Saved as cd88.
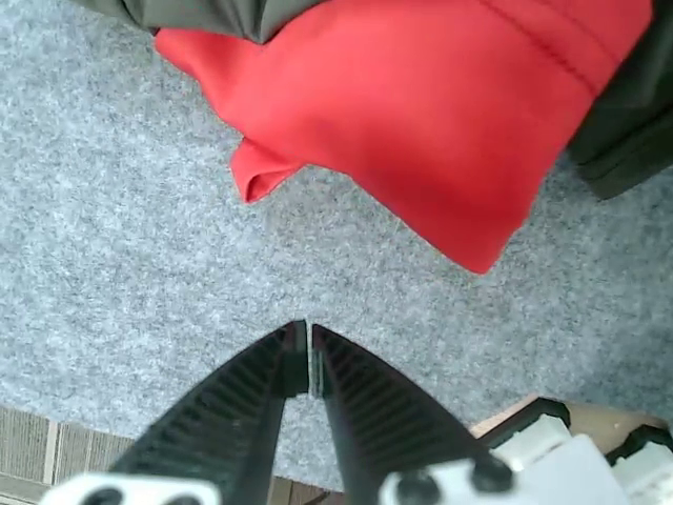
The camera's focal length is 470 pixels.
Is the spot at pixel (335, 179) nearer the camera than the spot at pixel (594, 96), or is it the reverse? The spot at pixel (594, 96)
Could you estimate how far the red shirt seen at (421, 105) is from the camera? 116 millimeters
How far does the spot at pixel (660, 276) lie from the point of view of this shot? 205 millimeters
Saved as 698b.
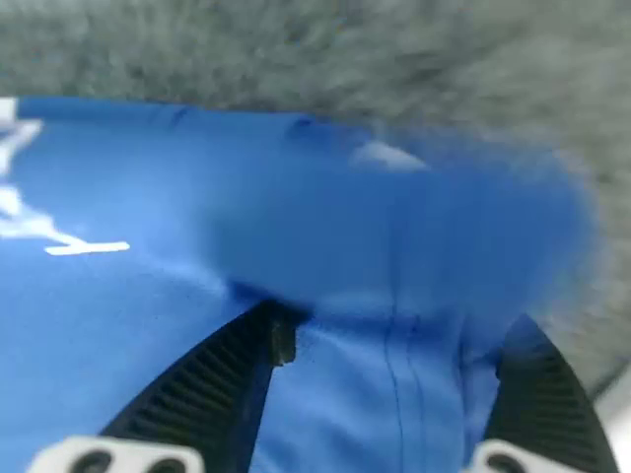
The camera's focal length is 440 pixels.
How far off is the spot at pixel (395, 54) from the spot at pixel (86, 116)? 67 millimeters
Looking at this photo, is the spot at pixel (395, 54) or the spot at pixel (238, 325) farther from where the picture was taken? The spot at pixel (238, 325)
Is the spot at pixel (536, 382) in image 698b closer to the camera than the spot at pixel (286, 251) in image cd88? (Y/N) Y
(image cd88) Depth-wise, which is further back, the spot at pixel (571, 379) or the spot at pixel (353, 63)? The spot at pixel (571, 379)
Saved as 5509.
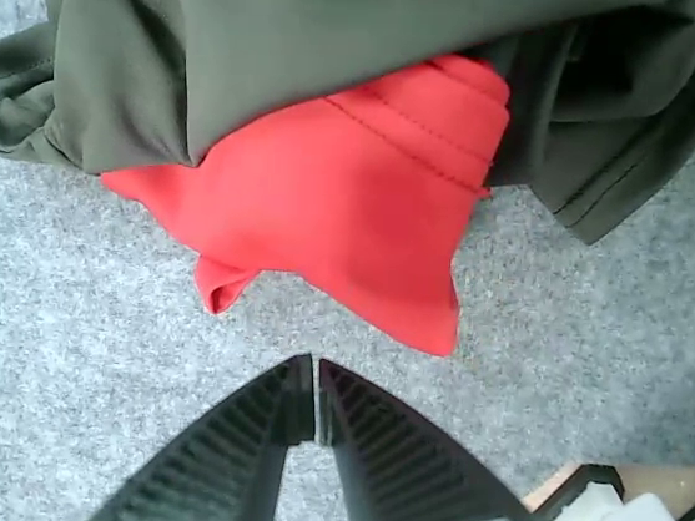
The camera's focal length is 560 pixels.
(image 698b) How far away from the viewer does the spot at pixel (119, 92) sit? 97 millimeters
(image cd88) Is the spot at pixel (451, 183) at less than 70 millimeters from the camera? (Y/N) N
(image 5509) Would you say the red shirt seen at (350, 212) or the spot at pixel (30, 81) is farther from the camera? The spot at pixel (30, 81)
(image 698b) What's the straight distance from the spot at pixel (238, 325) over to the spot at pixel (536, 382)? 71 millimeters
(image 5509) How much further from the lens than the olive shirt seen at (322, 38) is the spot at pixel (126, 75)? 39 millimeters
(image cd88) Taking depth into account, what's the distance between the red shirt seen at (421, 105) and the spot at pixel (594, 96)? 38 millimeters
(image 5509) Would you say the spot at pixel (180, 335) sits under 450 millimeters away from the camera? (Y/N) Y
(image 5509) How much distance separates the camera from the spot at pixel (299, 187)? 145 millimeters
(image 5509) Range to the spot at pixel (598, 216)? 200 millimeters
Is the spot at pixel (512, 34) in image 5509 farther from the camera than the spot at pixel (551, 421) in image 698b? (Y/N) Y
